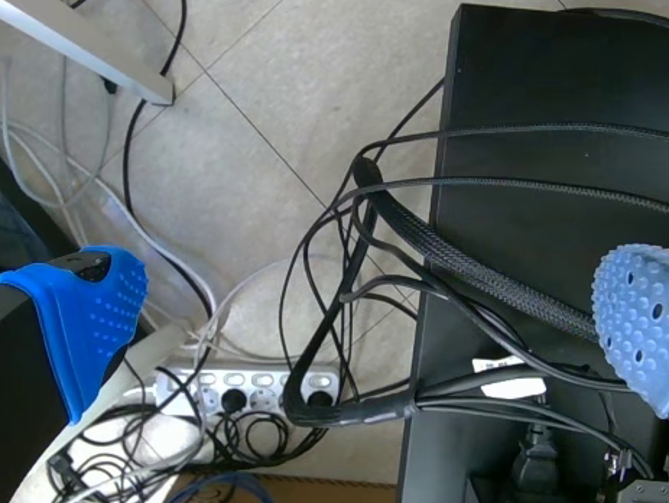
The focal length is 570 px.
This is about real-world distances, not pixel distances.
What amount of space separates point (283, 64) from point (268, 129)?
0.098 m

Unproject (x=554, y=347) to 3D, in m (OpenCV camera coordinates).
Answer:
(0.131, 0.058, 0.342)

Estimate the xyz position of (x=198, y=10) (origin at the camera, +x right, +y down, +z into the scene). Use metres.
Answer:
(-0.200, -0.355, 0.828)

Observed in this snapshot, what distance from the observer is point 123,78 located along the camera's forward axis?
661 millimetres

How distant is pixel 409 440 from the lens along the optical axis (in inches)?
14.35

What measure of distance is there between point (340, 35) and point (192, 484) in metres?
0.682

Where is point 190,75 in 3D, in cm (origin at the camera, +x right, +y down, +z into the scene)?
(-21.5, -26.1, 83.7)

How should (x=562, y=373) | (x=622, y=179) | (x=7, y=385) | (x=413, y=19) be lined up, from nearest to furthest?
(x=7, y=385) < (x=562, y=373) < (x=622, y=179) < (x=413, y=19)

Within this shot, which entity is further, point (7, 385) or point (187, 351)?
point (187, 351)

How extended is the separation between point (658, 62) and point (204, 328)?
0.687 m

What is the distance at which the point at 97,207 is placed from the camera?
2.817ft

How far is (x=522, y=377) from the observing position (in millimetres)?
325

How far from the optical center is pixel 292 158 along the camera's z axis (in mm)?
844

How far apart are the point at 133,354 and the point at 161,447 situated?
0.275 meters

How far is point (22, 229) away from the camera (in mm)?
758

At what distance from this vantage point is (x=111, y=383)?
57.4cm

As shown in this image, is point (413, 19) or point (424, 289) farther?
point (413, 19)

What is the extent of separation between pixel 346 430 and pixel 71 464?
1.357 feet

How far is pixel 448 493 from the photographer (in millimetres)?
368

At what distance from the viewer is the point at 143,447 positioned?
845 mm

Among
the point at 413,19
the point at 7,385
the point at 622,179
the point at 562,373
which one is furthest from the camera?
the point at 413,19

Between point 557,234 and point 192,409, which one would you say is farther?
point 192,409

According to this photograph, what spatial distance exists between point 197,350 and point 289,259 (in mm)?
196
